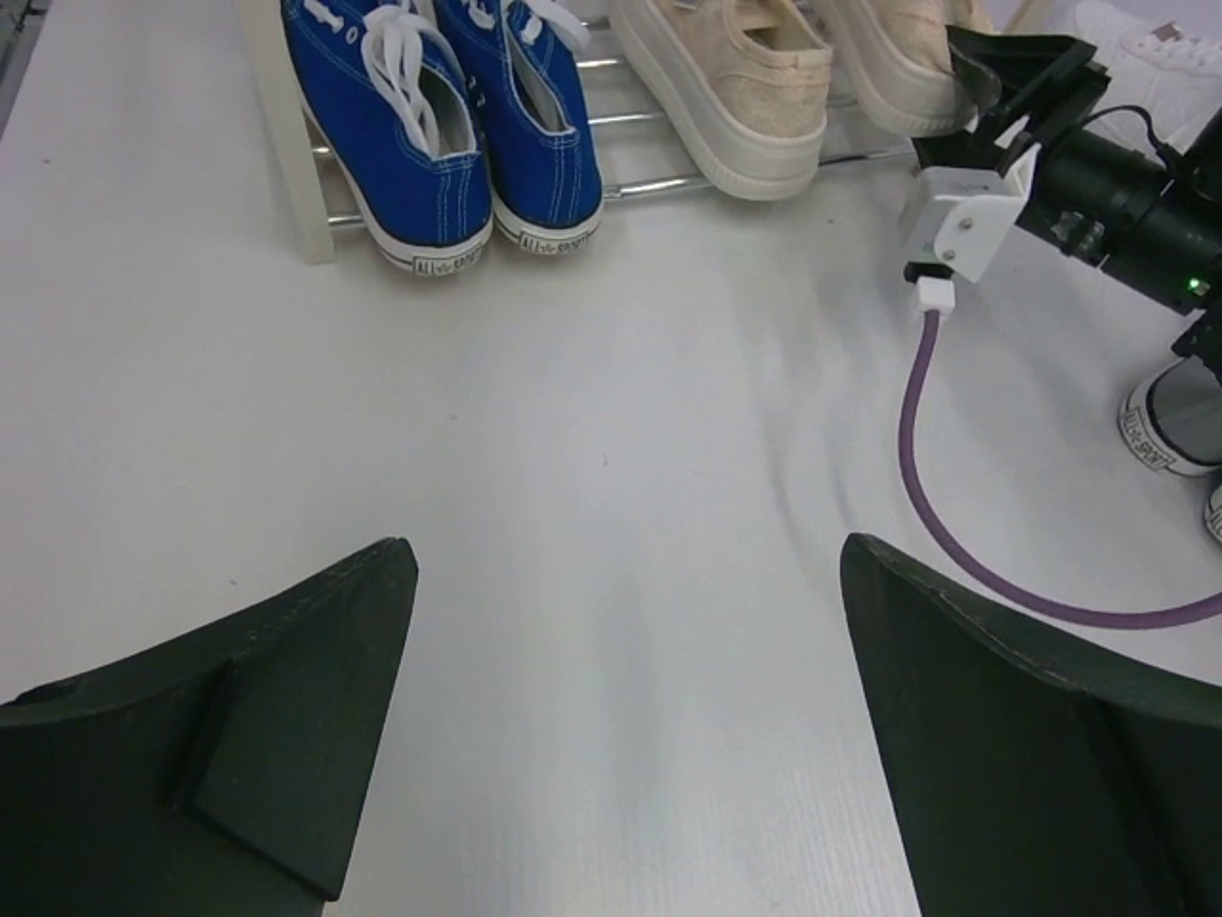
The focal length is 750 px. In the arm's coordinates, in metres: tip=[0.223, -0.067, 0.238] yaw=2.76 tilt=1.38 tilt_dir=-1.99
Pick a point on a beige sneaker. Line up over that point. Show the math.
Beige sneaker: at (736, 71)
Where the gripper would land: (551, 736)
Gap right in the image: about 0.084 m
Gap up in the image: about 0.353 m
Image right, in the arm's axes = (cos(yaw), sin(yaw)) = (cos(2.76), sin(2.76)) = (-0.928, 0.372)
Image up, in the arm's axes = (-sin(yaw), cos(yaw)) = (-0.372, -0.928)
Move = gap right * image right + gap up * image up = 0.084 * (-0.928, 0.372) + 0.353 * (-0.372, -0.928) = (-0.209, -0.296) m
Goal = tip + move = (0.223, -0.067) + (-0.209, -0.296) = (0.014, -0.363) m
Length of the move = sqrt((-0.209)^2 + (-0.296)^2) = 0.362 m
Lined up already (within 0.02 m)? 0.362 >= 0.02, so no
